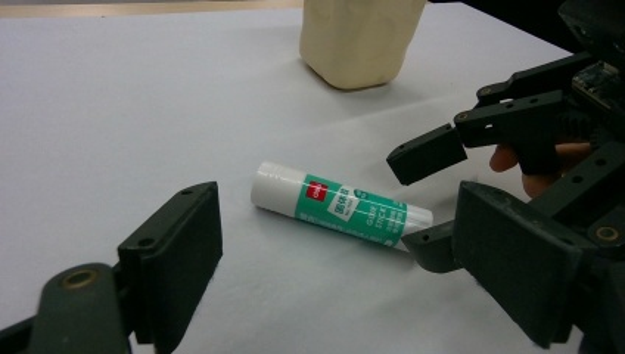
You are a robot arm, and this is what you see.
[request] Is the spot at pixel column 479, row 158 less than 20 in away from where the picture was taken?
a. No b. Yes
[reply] b. Yes
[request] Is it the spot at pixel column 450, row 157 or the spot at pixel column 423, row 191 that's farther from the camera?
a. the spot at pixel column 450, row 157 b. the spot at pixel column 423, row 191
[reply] b. the spot at pixel column 423, row 191
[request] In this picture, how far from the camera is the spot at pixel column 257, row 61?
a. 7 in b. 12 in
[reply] b. 12 in
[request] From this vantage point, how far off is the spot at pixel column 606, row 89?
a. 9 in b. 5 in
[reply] b. 5 in
